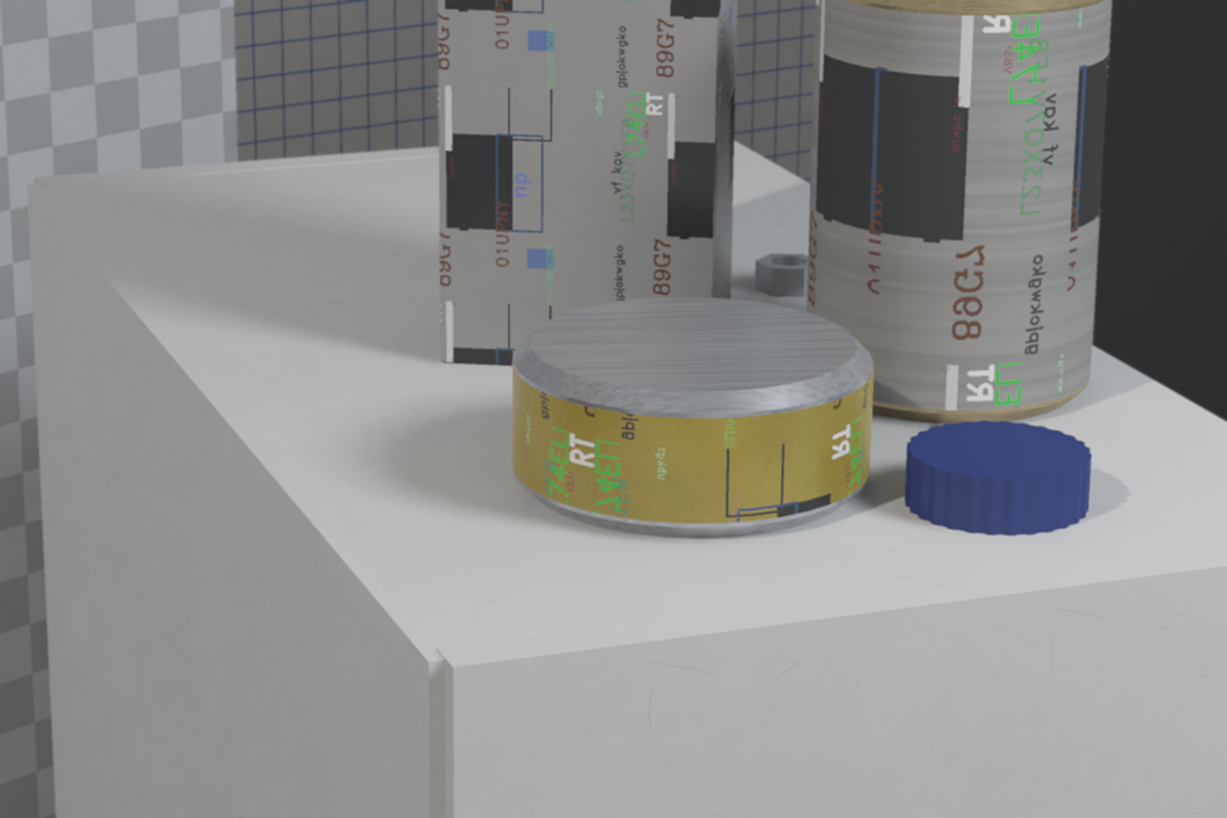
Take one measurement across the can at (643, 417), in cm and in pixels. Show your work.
Physical size ≈ 8.3 cm
Edge pixels: (512, 417), (871, 417)
Size in pixels = 871 - 512 = 359 px
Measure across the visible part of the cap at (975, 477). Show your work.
Physical size ≈ 4.2 cm
Edge pixels: (906, 474), (1089, 482)
Size in pixels = √((1089 - 906)² + (482 - 474)²) = 183 px
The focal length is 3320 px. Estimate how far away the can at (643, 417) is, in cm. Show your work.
Distance from the camera = focal length × physical size / size in pixels = 3320 × 8.3 / 359 = 76.8 cm
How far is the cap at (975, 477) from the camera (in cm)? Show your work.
Distance from the camera = focal length × physical size / size in pixels = 3320 × 4.2 / 183 = 76.2 cm
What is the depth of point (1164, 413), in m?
0.85
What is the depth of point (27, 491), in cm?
132.4
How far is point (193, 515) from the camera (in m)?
0.88
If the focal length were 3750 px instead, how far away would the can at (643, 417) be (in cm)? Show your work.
Distance from the camera = focal length × physical size / size in pixels = 3750 × 8.3 / 359 = 86.7 cm
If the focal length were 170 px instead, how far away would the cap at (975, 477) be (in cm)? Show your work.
Distance from the camera = focal length × physical size / size in pixels = 170 × 4.2 / 183 = 3.9 cm
